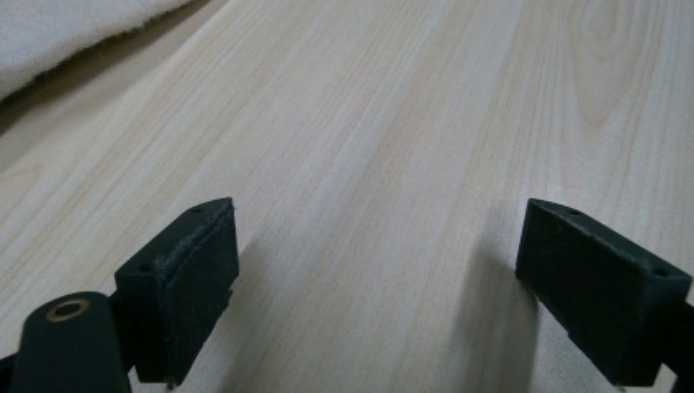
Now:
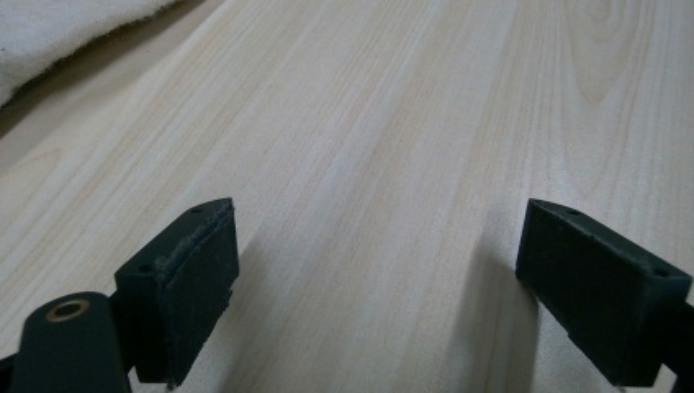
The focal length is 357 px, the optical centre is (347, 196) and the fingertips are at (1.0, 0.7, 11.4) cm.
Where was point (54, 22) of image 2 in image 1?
[37, 34]
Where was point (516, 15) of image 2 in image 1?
[517, 31]
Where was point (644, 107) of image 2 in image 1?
[648, 131]
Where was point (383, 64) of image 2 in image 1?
[377, 80]
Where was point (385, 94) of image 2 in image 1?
[378, 111]
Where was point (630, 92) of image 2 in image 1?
[634, 115]
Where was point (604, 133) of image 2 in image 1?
[605, 159]
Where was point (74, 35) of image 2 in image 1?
[57, 48]
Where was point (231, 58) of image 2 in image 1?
[221, 71]
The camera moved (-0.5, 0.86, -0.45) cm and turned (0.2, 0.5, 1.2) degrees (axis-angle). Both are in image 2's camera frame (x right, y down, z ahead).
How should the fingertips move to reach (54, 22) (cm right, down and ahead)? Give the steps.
Same point in image 1: (37, 34)
Lens distortion: small
Corrected for the turn = (37, 34) rotated by (-0.2, -0.5, -1.2) degrees = (29, 41)
Parallax in x = 29 - 54 = -25 px
Pixels from centre = 29 - 347 = -318 px
Depth = (focal length * move right - pixels from centre * move ahead) / parallax = (357 * (-0.5) - (-318) * (-0.45)) / (-25) = (-178.5 - 143.1) / (-25) = -321.6 / (-25) = 12.9 cm
Right of the camera = (x - centre x) * depth / focal length = (54 - 347) * 12.9 / 357 = -10.6 cm
Down from the camera = (y - centre y) * depth / focal length = (22 - 196) * 12.9 / 357 = -6.3 cm
From the fingertips = (right, down, depth) - fingertips = (-10.6, -6.3, 12.9) - (1.0, 0.7, 11.4) = (-11.6, -7.0, 1.5) cm
Between the fingers? no
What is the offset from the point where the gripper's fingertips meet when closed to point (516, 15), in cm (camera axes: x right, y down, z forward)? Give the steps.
Same point in image 1: (517, 31)
Lens distortion: small
Corrected for the turn = (517, 31) rotated by (-0.2, -0.5, -1.2) degrees = (509, 30)
Parallax in y = 30 - 15 = 15 px
Pixels from centre = 30 - 196 = -166 px
Depth = (focal length * move down - pixels from centre * move ahead) / parallax = (357 * 0.86 - (-166) * (-0.45)) / 15 = (307.02 - 74.7) / 15 = 232.32 / 15 = 15.5 cm
Right of the camera ~ 7.4 cm
Down from the camera ~ -8.0 cm
From the fingertips = (right, down, depth) - fingertips = (7.4, -8.0, 15.5) - (1.0, 0.7, 11.4) = (6.4, -8.7, 4.1) cm
Between the fingers? no
